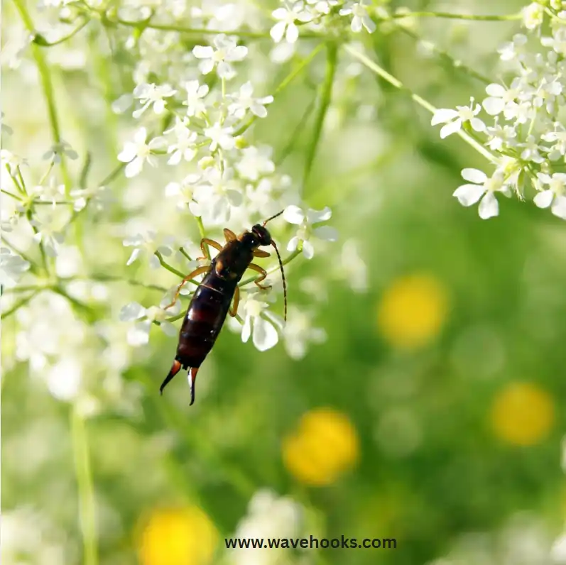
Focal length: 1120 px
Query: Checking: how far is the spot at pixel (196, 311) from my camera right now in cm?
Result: 8.7 centimetres
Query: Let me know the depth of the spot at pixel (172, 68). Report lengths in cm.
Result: 9.7 centimetres
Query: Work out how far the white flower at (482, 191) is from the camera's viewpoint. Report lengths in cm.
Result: 8.6 centimetres
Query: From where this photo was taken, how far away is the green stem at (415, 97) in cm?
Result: 9.0 centimetres
